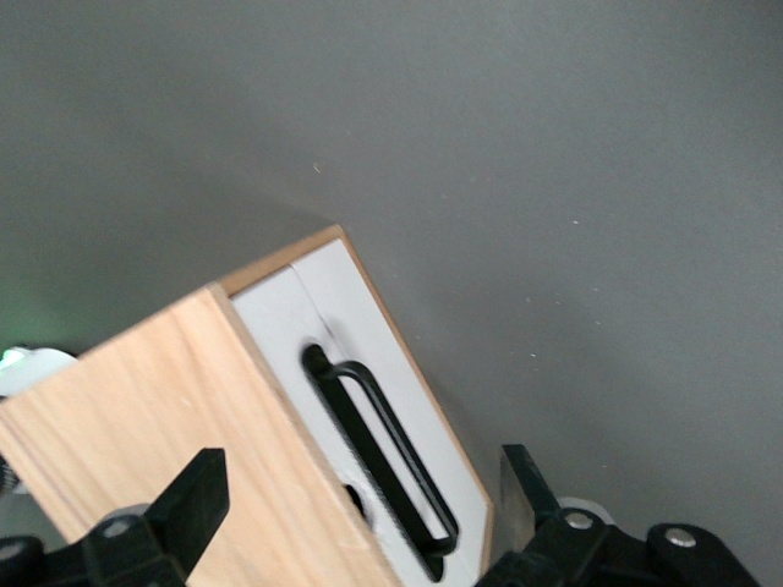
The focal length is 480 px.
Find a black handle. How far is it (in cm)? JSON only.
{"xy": [431, 549], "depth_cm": 34.6}
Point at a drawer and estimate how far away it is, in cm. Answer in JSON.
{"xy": [316, 300], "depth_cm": 36.5}
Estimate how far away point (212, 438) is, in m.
0.302
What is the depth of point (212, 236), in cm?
50.2
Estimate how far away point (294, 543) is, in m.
0.312
